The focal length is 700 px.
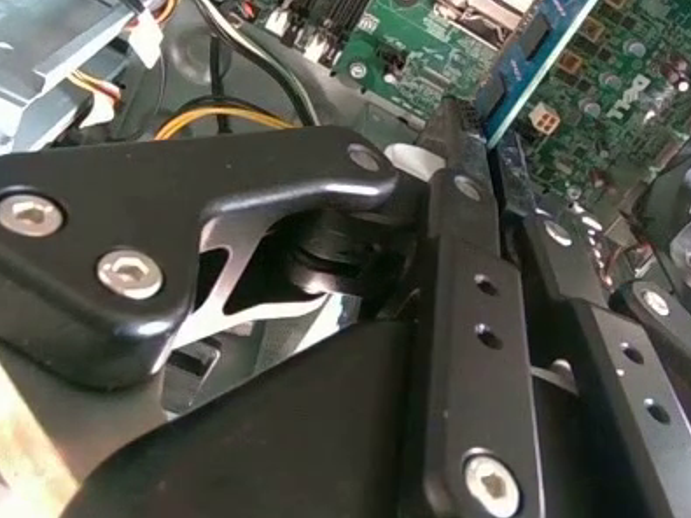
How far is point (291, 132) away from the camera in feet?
0.371

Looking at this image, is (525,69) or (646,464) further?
(525,69)

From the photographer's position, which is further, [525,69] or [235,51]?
[235,51]

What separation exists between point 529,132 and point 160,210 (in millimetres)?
283

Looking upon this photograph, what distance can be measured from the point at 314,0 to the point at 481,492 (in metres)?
0.278

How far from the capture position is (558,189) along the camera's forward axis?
1.180ft

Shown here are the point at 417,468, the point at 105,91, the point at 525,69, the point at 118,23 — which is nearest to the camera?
the point at 417,468

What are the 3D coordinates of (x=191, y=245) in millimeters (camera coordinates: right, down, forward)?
(-18, -2, 85)

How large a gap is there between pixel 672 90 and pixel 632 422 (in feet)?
0.960

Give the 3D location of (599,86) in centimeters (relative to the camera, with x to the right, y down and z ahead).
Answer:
(12.5, -8.4, 32.5)

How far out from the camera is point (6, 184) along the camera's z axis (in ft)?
0.265

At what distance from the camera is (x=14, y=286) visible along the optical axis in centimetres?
7.3

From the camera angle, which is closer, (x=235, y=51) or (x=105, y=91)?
(x=105, y=91)

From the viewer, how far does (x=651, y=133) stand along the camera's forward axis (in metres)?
0.337

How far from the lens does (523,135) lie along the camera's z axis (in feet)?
1.121

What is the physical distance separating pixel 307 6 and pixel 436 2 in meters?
0.059

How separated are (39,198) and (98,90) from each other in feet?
0.717

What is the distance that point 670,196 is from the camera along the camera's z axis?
290 mm

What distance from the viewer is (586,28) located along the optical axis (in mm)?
304

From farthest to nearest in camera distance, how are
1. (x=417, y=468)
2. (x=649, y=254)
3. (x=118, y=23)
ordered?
(x=649, y=254)
(x=118, y=23)
(x=417, y=468)

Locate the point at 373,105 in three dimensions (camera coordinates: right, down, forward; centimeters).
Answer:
(1.4, -7.8, 34.7)

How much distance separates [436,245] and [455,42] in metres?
0.244

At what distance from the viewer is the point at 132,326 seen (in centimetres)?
7.3
